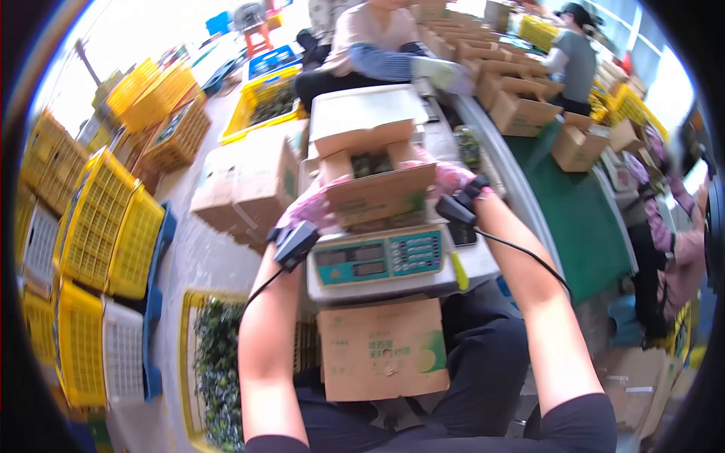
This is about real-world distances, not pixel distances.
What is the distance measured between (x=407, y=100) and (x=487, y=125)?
0.287m

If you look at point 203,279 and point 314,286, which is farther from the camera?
point 203,279

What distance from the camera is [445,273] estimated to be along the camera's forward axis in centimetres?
54.6

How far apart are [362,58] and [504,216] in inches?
26.70

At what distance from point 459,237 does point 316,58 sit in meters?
1.763

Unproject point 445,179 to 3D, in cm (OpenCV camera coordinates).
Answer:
(12.8, -9.2, 36.9)

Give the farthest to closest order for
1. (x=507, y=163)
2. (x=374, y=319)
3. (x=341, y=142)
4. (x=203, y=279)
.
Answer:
(x=203, y=279)
(x=507, y=163)
(x=374, y=319)
(x=341, y=142)

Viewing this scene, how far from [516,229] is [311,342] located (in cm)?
69.2

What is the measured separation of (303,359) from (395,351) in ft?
1.066

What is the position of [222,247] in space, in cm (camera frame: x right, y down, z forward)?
(-71.4, 6.5, 97.9)

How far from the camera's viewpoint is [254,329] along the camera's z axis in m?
0.246

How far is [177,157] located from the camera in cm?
122.6

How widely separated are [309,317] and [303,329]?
5.3cm

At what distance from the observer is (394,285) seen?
53.9cm

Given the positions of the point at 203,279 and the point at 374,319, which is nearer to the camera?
the point at 374,319

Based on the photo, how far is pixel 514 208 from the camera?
1.871 ft

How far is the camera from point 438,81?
0.607 m

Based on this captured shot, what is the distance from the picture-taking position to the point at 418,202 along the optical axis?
45.8 centimetres

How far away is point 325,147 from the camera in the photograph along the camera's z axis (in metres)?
0.400

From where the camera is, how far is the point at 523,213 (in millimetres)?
540

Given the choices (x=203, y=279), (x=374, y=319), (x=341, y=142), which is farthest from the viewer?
(x=203, y=279)

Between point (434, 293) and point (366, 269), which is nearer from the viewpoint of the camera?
point (366, 269)

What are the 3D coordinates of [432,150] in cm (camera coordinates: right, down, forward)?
(21.1, -27.7, 71.3)
